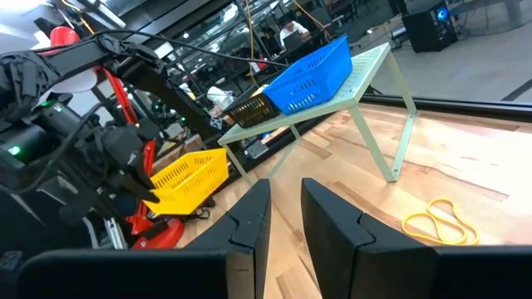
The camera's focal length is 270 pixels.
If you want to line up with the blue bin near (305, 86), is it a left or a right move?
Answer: right
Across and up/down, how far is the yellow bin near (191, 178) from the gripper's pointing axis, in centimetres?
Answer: 13.1cm to the left / 14.1cm down
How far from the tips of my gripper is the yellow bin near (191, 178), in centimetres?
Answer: around 35.2cm
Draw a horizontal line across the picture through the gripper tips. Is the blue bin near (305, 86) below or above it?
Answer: above
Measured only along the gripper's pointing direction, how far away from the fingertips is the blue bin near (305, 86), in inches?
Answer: around 12.5in
